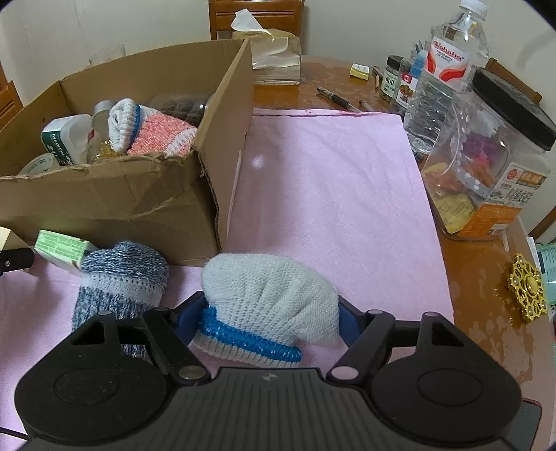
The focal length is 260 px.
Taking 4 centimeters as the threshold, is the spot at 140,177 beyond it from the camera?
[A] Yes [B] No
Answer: A
